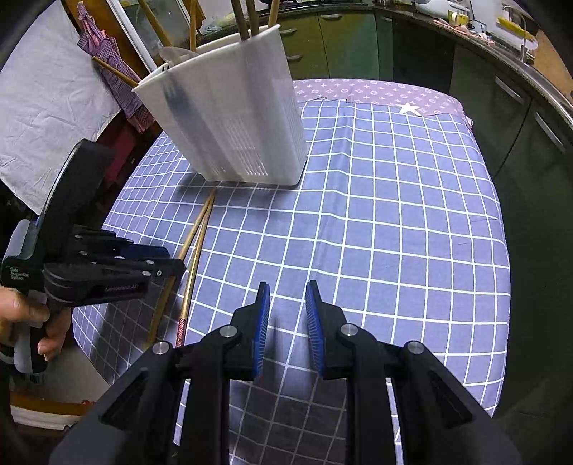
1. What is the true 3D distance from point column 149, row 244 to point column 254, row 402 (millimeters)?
That's roughly 223 millimeters.
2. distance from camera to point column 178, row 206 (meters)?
Close to 0.263 meters.
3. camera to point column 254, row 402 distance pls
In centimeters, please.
Estimated at 14.2 centimeters.
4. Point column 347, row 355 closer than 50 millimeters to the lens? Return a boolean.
False
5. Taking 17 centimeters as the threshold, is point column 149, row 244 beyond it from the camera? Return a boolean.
True
